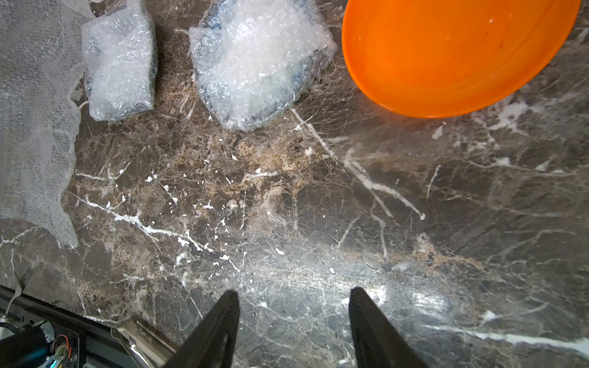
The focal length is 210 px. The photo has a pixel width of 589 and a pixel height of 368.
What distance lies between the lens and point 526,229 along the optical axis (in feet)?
0.503

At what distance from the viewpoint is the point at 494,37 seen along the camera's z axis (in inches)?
6.31

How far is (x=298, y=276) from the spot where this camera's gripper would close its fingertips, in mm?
126

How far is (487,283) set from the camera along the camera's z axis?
0.528 ft

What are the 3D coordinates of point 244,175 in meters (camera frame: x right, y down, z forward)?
(-0.056, -0.007, 0.239)

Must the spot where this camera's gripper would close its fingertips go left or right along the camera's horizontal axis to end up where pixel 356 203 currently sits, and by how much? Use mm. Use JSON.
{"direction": "right", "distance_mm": 60}

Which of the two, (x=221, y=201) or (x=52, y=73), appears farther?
(x=52, y=73)

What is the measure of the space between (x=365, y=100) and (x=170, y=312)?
34.4 cm

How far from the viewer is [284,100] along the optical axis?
0.199 meters

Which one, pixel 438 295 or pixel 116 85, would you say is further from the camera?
pixel 116 85

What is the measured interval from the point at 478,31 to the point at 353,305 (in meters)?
0.216

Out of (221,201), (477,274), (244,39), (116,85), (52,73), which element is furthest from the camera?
(52,73)

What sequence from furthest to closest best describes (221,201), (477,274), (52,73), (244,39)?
(52,73), (221,201), (244,39), (477,274)

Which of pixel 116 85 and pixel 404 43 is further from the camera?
pixel 116 85

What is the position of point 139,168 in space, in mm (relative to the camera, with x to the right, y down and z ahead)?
(-226, -20, 303)

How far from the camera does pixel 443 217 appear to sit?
172mm

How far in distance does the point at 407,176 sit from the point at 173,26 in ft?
1.127

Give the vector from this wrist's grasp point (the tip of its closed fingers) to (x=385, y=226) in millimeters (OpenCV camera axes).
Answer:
(83, -14, 92)

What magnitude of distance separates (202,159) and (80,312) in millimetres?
355

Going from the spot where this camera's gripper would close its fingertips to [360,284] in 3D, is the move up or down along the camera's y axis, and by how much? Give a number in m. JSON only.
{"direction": "down", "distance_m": 0.038}

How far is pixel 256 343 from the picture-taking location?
0.232 metres

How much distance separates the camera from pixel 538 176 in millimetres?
152

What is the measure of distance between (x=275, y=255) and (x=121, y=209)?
263mm

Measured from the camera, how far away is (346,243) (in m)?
0.198

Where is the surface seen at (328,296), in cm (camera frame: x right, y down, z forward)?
(3.5, 10.5, 20.4)

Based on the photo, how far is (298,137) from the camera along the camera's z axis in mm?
217

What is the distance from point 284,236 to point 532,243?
0.199 metres
